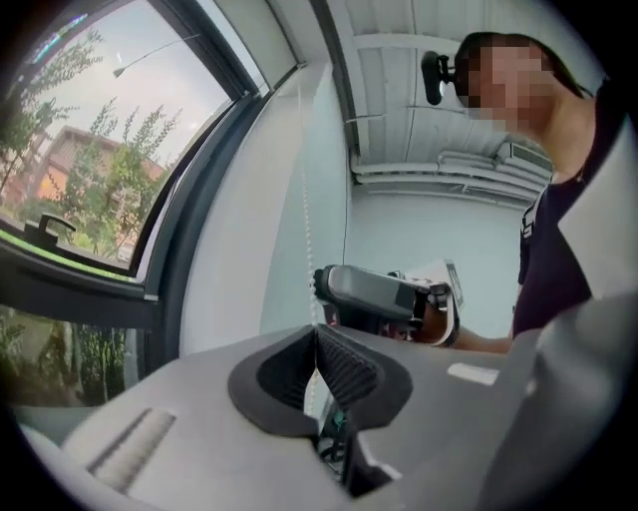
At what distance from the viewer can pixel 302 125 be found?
1.017 ft

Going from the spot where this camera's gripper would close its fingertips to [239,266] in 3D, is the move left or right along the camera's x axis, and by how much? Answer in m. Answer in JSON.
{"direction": "left", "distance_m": 0.133}

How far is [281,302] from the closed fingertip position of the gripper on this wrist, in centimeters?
15.0

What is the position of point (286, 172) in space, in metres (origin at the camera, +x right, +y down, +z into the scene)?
(-0.054, -0.155, 0.266)

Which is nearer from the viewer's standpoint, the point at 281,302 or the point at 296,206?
the point at 281,302

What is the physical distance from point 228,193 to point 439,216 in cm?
228.1

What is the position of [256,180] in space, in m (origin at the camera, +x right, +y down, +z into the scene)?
(-0.123, -0.155, 0.290)

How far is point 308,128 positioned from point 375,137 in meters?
1.636

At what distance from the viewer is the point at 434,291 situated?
5.05 inches

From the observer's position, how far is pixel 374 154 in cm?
164.3

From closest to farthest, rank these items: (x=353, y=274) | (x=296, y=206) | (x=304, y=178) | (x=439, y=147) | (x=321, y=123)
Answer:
1. (x=353, y=274)
2. (x=296, y=206)
3. (x=304, y=178)
4. (x=321, y=123)
5. (x=439, y=147)

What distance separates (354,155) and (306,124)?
157.6 centimetres

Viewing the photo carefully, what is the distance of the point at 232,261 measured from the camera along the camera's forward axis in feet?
0.801

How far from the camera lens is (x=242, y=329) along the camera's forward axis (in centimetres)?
20.2

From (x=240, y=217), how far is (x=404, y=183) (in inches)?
88.76

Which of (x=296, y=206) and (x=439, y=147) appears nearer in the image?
(x=296, y=206)

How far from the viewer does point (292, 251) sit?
0.275m

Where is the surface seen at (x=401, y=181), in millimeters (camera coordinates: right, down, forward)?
(1098, -913, 1654)

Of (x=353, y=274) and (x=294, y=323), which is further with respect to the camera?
(x=294, y=323)

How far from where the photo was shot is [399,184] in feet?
5.962

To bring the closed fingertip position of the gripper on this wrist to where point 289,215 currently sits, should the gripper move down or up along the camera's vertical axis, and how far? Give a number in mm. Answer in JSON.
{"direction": "up", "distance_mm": 120}

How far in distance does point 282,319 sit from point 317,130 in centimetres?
55.1

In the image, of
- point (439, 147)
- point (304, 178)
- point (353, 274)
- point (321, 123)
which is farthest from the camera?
point (439, 147)

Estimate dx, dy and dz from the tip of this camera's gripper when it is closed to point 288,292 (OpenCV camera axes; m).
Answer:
(-0.055, 0.019, 0.154)

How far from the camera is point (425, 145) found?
1316mm

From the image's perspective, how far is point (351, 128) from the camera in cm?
137.4

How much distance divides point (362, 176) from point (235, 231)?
1.874 metres
